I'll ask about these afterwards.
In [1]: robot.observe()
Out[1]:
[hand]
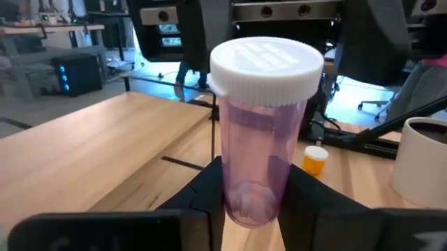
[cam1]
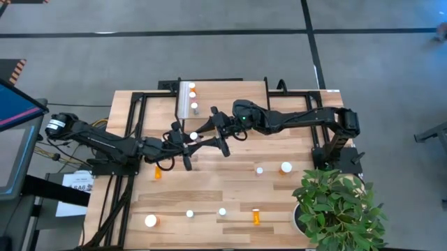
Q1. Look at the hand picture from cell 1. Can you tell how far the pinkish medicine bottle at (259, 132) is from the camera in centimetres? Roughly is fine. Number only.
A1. 6

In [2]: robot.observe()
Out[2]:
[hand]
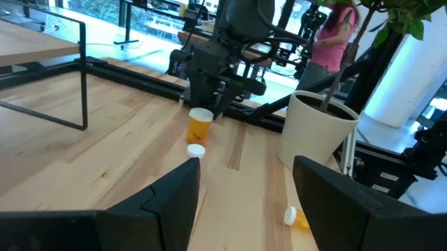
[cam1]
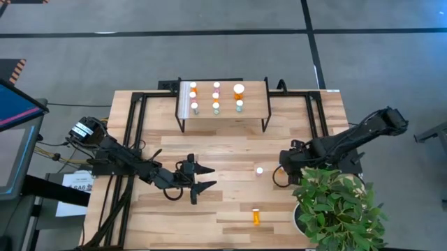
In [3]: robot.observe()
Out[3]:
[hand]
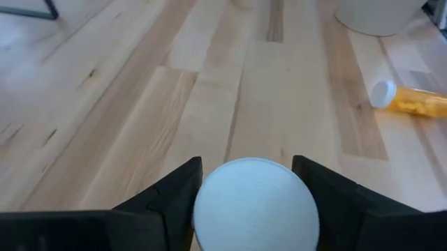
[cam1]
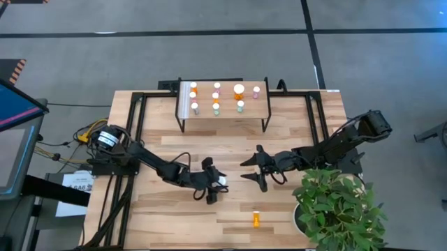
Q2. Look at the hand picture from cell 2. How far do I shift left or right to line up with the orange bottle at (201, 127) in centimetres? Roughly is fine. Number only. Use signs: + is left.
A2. 6

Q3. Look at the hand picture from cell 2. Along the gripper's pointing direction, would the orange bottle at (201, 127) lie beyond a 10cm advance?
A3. yes

